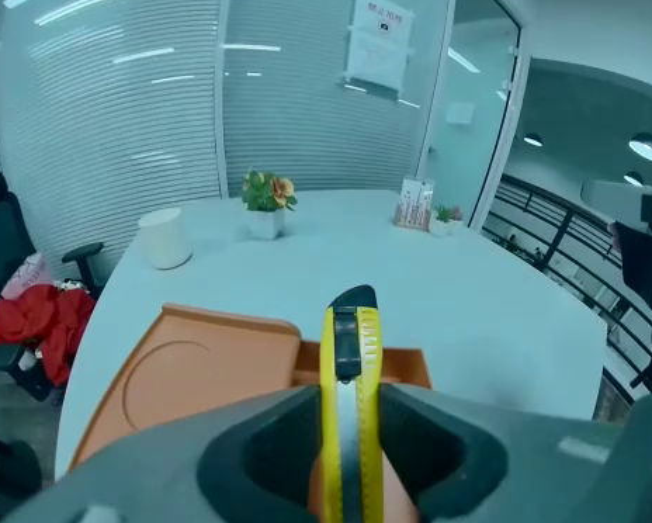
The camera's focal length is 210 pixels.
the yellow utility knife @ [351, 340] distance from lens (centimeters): 10.2
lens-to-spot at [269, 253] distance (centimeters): 41.1
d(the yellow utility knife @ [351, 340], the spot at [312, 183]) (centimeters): 101.9
